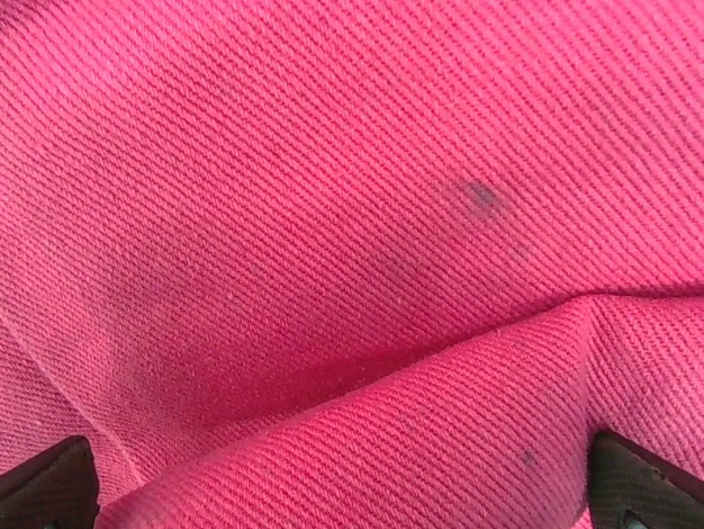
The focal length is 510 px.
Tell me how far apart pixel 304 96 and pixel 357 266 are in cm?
3.2

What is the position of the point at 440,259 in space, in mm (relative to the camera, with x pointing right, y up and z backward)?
(16, 1, -97)

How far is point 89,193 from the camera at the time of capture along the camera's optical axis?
0.307 ft

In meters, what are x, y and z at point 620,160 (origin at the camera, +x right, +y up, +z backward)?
(0.046, 0.018, -0.090)

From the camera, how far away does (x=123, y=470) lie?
11.2 cm

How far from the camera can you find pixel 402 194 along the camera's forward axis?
9.3 cm

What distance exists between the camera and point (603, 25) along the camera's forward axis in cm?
8.3

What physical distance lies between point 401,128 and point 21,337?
8.7cm

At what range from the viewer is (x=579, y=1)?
82mm

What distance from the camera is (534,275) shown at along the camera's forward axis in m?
0.096

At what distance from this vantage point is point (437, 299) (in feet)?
0.326

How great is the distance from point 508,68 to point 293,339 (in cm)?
6.2

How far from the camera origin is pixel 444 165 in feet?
0.300

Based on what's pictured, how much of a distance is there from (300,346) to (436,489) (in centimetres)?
4.0

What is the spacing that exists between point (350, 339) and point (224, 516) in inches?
1.65

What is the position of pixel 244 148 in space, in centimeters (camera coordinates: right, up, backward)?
(-1.9, 2.1, -9.2)

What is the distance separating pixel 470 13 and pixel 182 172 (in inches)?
2.18

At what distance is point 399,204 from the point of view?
0.094 metres
